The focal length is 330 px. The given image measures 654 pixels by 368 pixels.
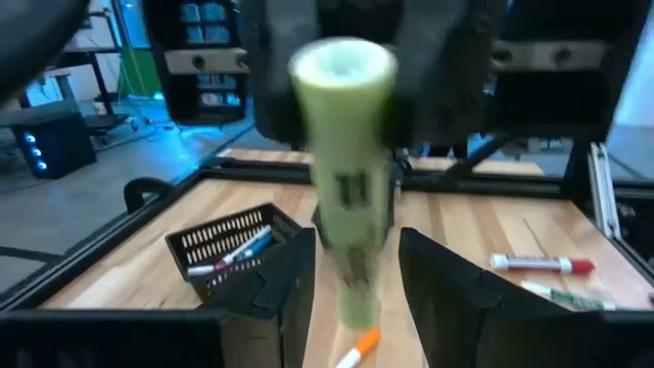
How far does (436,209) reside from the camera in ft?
1.887

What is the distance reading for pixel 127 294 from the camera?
407 millimetres

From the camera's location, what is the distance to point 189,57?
0.137 m

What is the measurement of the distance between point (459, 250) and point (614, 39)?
0.390 m

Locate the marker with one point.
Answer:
(347,184)

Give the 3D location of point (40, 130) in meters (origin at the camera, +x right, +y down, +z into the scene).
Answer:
(-2.435, -0.480, 2.760)

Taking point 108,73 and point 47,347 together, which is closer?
point 47,347

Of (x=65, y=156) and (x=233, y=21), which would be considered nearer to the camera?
(x=233, y=21)

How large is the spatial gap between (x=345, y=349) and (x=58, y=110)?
3716 millimetres

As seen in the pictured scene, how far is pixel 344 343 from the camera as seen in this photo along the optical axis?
335mm

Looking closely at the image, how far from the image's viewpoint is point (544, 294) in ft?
1.237

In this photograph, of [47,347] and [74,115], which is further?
[74,115]

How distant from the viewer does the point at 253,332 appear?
0.046m

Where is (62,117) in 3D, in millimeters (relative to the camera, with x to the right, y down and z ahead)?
(-2367, -624, 2909)

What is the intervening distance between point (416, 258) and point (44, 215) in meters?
3.070

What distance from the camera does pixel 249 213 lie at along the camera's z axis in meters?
0.489

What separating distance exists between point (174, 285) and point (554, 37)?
44.8 centimetres

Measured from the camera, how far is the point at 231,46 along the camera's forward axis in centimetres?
13.8
